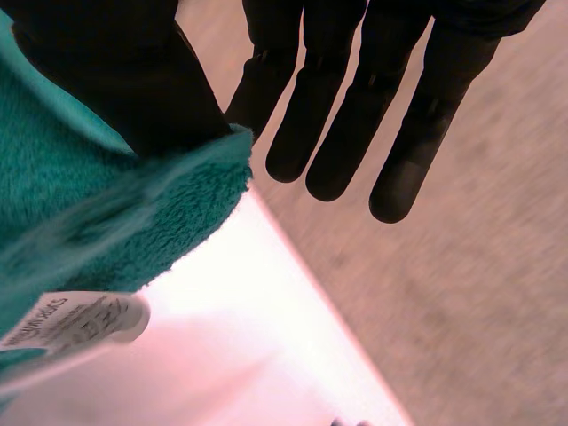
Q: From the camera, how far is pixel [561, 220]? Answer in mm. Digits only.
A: 515
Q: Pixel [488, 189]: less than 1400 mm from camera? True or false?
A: true
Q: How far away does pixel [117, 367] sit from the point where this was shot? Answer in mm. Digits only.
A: 341
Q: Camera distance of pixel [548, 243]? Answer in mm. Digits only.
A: 525
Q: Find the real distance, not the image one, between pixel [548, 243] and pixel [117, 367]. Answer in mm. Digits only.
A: 605
